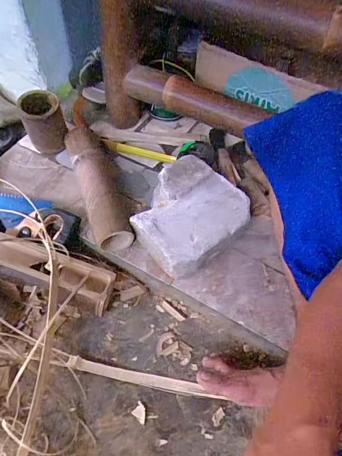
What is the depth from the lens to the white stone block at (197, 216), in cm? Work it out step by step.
Edge pixels: (146, 251), (225, 178)
Real span across the view ≈ 20.8 cm
Span in pixels = sqrt((225 - 146)^2 + (251 - 178)^2) = 108 px
Focal length ≈ 340 px
Depth = focal length * real span / span in pixels = 340 * 20.8 / 108 = 65.5 cm
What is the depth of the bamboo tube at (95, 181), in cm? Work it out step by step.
Edge pixels: (81, 126), (118, 251)
Real span across the view ≈ 27.3 cm
Span in pixels = sqrt((118 - 81)^2 + (251 - 126)^2) = 130 px
Depth = focal length * real span / span in pixels = 340 * 27.3 / 130 = 71.4 cm
